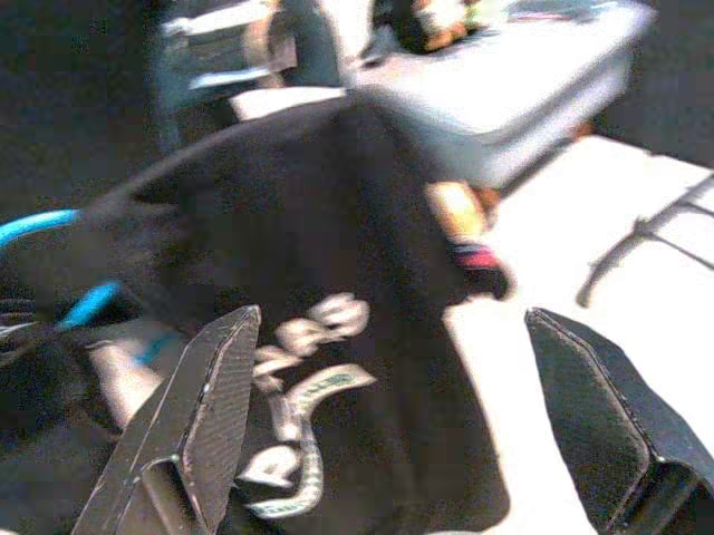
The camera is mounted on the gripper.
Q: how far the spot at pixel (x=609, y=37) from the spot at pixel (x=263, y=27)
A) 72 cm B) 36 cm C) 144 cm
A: A)
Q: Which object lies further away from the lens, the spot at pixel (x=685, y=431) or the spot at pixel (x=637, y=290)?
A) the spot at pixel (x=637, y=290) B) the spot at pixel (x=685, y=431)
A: A)
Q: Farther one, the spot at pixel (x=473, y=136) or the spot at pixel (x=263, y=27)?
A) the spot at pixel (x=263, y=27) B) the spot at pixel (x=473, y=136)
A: B)
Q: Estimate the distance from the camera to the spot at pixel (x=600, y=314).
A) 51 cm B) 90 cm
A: B)
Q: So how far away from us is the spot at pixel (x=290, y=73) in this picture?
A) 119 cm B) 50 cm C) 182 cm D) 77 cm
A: D)
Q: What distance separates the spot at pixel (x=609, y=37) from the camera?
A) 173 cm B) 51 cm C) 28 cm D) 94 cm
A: D)
